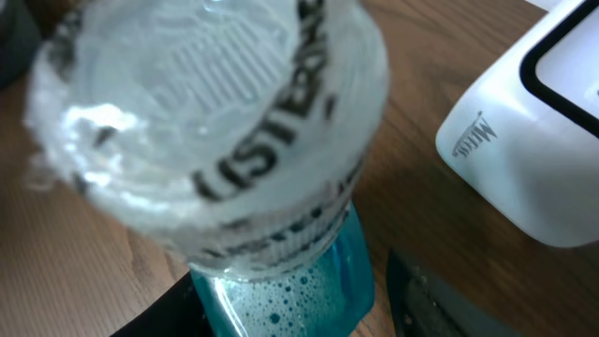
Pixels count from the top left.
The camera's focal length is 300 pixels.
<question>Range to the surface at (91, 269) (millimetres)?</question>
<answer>205</answer>
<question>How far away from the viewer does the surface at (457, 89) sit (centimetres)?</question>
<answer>21.7</answer>
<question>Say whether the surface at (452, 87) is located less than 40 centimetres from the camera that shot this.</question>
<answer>yes</answer>
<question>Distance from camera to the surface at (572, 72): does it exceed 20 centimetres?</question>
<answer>no</answer>
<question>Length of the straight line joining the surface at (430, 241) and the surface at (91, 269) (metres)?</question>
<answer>0.222</answer>
